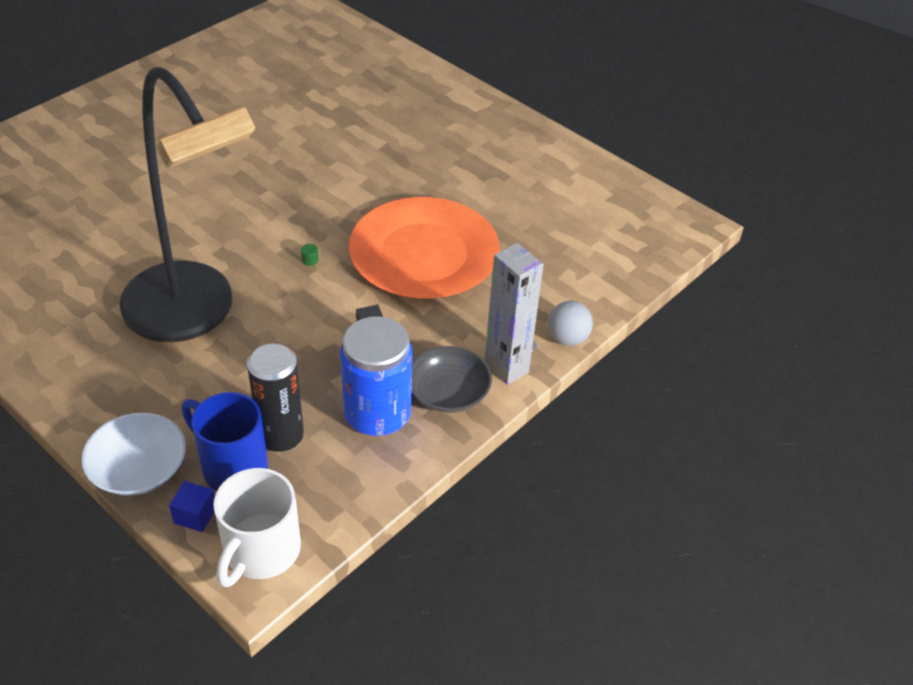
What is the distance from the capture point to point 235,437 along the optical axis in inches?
48.92

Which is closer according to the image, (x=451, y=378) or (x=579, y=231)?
(x=451, y=378)

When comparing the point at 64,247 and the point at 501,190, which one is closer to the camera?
the point at 64,247

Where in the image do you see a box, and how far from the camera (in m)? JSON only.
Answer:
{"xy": [513, 312], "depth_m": 1.241}

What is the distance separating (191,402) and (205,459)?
67 millimetres

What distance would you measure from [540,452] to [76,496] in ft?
2.94

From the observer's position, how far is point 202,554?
45.32 inches

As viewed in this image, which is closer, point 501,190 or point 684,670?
point 501,190

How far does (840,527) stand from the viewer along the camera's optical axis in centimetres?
206.6

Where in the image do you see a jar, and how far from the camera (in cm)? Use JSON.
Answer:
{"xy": [376, 375], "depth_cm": 118.7}

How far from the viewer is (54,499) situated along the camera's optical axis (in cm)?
203.6

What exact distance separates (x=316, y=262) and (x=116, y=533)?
0.83 metres

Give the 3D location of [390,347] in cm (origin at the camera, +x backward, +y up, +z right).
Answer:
(-119.2, -0.5, -7.3)

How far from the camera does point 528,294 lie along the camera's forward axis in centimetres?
123.0

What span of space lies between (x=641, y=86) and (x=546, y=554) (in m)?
1.57

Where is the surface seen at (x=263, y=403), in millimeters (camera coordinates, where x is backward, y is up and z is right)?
(-1181, -67, -210)

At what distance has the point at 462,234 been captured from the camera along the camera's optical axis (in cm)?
150.8

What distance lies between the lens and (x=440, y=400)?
1304 mm

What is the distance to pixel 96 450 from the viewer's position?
1214mm
